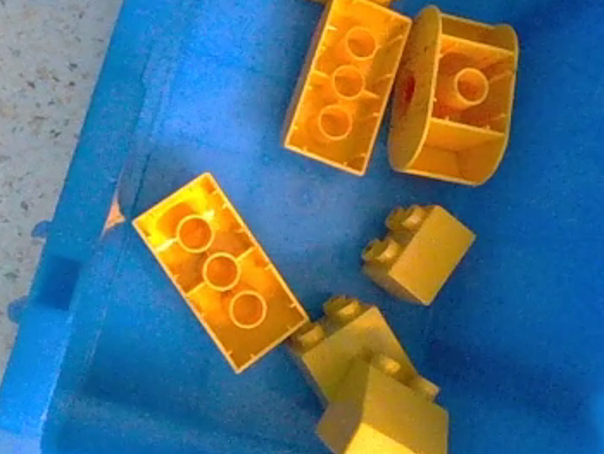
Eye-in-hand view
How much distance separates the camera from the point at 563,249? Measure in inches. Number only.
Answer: 8.1
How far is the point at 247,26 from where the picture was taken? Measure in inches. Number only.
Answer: 10.3
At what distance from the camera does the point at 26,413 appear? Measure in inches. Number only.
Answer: 5.5
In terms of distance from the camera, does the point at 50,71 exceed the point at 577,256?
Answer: yes
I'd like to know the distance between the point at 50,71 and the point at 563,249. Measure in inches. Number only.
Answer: 7.5
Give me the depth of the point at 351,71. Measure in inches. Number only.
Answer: 9.8
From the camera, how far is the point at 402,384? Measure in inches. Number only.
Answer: 9.1
